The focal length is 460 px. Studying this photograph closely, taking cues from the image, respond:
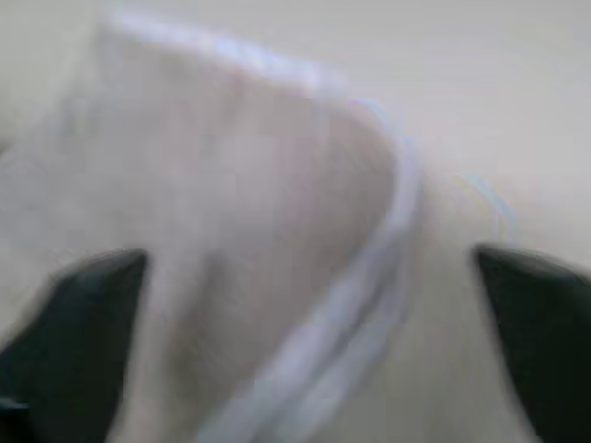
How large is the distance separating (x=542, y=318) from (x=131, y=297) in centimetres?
7.4

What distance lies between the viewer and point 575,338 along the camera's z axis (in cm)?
7.2

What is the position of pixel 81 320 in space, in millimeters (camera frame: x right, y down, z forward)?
(-31, 14, 65)

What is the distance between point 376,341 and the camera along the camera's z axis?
5.24 inches

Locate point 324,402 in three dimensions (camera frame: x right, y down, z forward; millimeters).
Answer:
(8, 49, 124)

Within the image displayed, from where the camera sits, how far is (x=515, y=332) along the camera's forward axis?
0.286ft

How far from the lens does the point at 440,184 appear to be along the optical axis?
0.167 meters

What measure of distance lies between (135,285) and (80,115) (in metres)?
0.171

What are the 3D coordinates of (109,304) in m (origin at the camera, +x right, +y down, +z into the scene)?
(-0.031, 0.014, 0.075)

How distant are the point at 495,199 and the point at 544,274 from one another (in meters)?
0.087

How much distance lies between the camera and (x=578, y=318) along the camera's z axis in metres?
0.071

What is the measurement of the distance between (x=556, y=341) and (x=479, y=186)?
0.098 m

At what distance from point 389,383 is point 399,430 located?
0.49 inches

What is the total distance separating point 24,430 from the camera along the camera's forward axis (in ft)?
0.181

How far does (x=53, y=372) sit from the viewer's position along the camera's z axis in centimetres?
5.8

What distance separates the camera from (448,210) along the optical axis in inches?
6.27

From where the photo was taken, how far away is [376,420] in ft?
0.389
